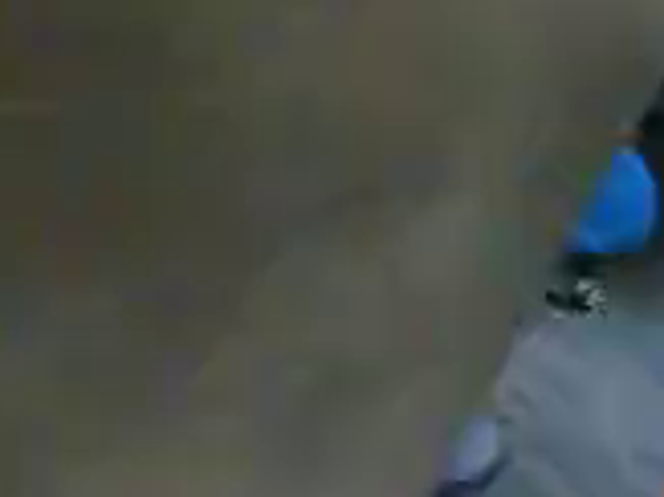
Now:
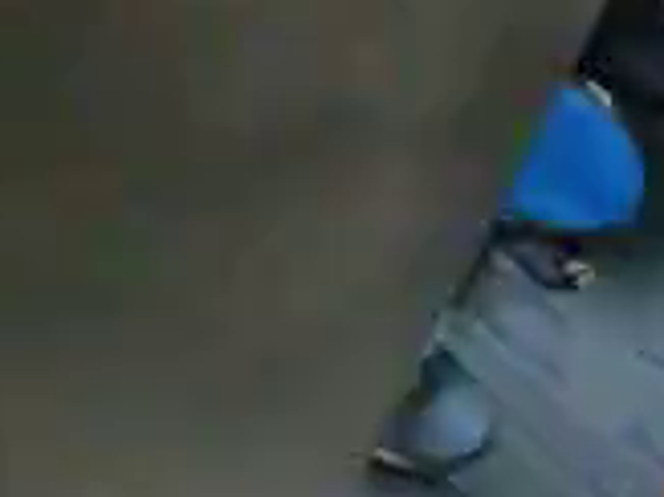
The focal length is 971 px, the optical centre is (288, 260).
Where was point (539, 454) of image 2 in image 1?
[553, 477]
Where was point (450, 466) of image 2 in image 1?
[460, 491]
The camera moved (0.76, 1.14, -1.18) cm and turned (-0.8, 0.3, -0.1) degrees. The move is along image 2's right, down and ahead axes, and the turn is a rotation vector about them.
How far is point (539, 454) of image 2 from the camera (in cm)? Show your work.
Match in image 1: (553, 477)
Lens distortion: small
With the camera's turn undone = (553, 477) rotated by (0.8, -0.3, 0.1) degrees = (546, 463)
Shift in y = 463 - 454 = 9 px, too small to triangulate
Estimated depth ~ 160.7 cm
